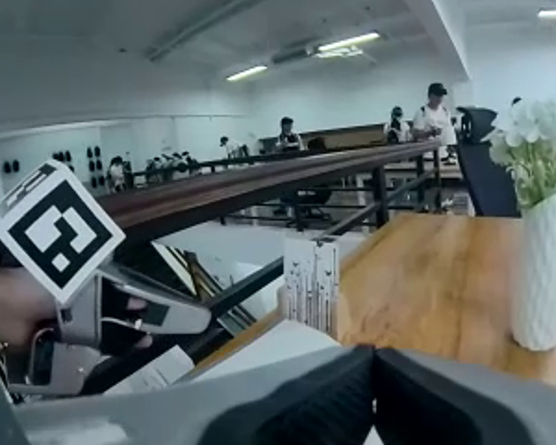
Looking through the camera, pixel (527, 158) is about 20.6 cm away.
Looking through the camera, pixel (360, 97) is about 515.6 cm away.
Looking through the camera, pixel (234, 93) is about 612.8 cm away.
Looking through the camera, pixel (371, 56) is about 487.2 cm away.
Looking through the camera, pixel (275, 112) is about 590.4 cm away.
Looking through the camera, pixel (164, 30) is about 460.3 cm away.
